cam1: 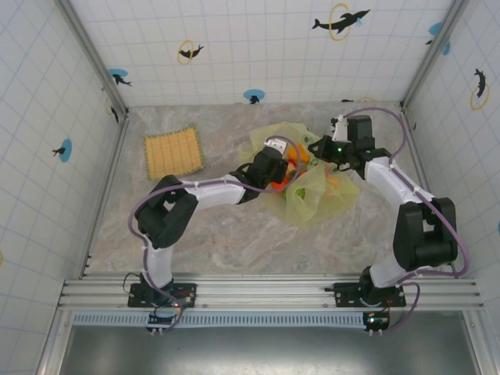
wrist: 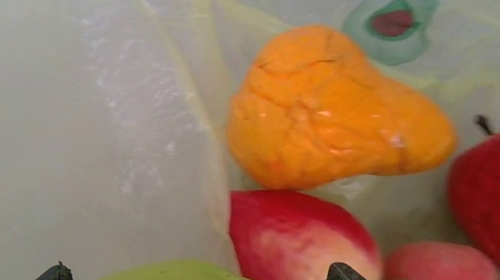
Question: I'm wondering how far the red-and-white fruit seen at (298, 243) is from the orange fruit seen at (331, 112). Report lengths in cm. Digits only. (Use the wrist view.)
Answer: 4.6

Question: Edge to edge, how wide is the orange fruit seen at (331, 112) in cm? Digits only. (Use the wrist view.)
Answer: 7.0

